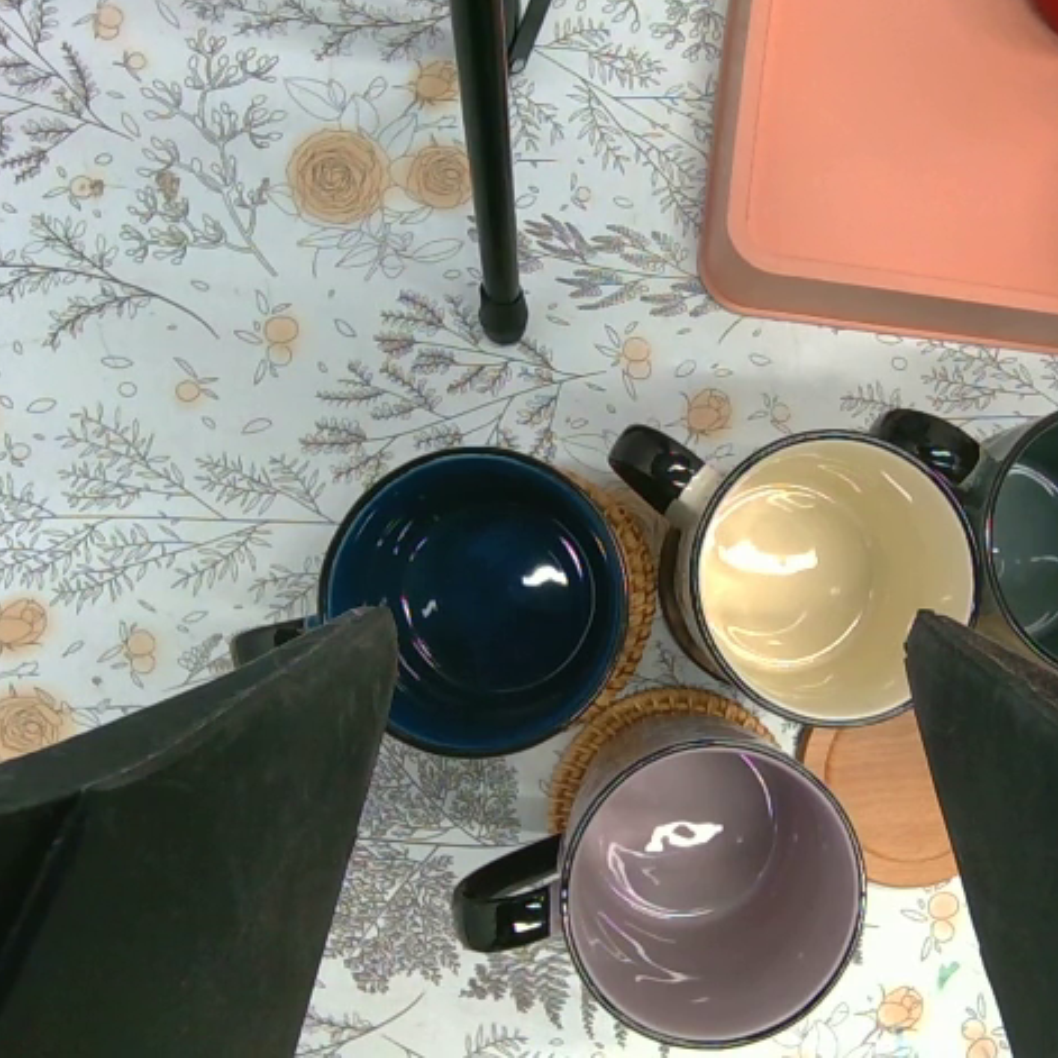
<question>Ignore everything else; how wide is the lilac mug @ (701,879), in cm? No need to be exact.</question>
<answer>Just about 9 cm.</answer>
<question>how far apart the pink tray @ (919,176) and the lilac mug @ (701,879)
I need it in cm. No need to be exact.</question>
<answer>They're about 29 cm apart.</answer>
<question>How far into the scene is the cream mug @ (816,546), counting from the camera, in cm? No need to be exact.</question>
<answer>About 34 cm.</answer>
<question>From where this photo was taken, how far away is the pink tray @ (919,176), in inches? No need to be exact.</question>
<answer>The camera is 14 in from the pink tray @ (919,176).</answer>
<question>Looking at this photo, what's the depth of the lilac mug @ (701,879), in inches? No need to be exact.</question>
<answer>Roughly 13 in.</answer>
